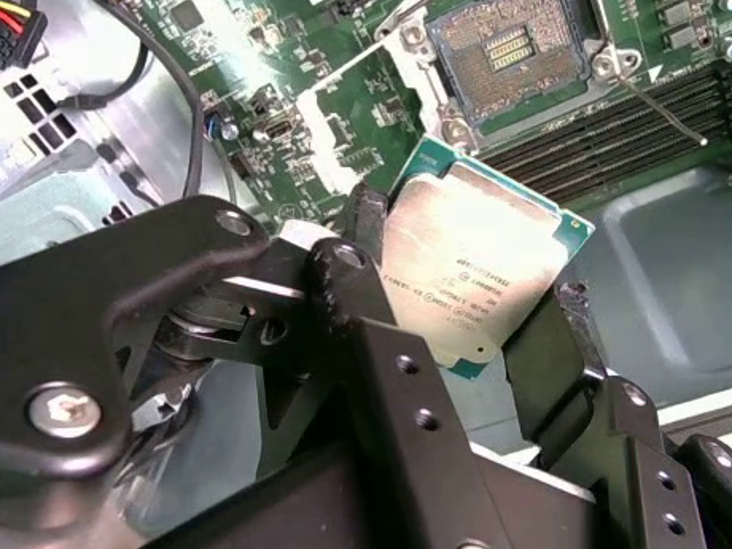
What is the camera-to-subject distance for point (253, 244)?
0.106 meters

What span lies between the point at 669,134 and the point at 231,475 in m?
0.257

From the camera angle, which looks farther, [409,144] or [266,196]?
[266,196]

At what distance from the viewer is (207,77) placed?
0.298m

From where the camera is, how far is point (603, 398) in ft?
0.379

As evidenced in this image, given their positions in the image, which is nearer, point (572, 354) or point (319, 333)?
point (319, 333)

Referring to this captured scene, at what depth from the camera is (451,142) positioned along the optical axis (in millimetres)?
298

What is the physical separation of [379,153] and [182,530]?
26.3 cm

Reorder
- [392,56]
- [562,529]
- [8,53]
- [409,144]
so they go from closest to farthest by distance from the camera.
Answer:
[562,529] < [8,53] < [392,56] < [409,144]

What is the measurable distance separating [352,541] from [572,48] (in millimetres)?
258

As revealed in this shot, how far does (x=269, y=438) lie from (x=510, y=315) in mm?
71

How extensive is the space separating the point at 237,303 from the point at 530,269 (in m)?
0.071

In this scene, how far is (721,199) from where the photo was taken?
0.278m

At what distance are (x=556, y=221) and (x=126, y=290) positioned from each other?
0.095m

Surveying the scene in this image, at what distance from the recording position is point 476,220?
0.139m

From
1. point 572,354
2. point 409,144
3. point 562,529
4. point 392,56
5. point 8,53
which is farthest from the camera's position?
point 409,144

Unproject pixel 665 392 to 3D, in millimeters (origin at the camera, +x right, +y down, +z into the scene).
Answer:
(102, 40, 205)

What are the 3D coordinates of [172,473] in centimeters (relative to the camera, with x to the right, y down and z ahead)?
(-9.4, 9.7, 31.0)

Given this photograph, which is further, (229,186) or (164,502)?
(229,186)

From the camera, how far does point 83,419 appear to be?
0.063m

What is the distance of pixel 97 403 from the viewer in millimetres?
66

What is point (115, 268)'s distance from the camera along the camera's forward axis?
8.5cm

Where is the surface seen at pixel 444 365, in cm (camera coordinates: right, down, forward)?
(2.0, 2.3, 16.0)
